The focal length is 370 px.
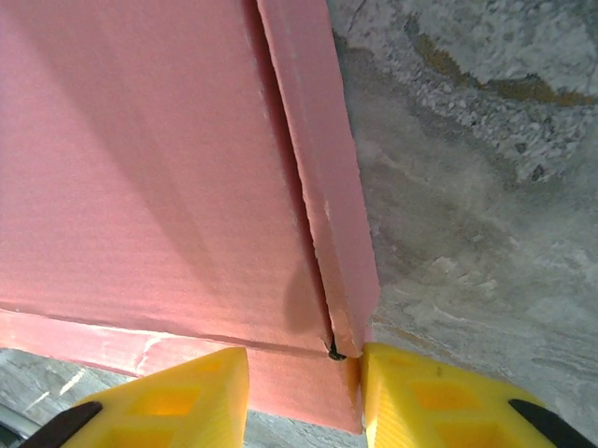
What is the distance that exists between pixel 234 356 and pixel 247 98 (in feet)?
0.19

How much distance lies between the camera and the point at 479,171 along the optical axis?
0.271 ft

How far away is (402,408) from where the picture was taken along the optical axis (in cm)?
6.1

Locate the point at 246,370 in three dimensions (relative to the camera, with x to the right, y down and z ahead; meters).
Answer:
(-0.013, 0.035, 0.088)

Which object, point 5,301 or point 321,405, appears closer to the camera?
point 321,405

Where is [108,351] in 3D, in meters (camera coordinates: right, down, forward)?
(-0.078, 0.052, 0.147)

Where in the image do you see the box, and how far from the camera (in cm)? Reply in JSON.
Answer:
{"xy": [141, 168], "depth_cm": 9.8}

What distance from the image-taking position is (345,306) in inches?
3.37

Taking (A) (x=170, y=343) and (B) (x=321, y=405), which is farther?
(A) (x=170, y=343)

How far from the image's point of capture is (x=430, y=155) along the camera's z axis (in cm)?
8.6

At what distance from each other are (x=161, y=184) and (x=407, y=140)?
0.06 meters

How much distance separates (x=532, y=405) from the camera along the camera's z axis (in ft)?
0.20

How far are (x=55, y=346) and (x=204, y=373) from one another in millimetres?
135

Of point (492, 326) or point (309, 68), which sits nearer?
point (309, 68)

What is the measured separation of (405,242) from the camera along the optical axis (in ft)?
0.32

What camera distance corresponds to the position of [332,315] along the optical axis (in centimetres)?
8.8

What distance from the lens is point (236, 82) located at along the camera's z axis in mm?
74

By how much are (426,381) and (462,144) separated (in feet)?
0.17
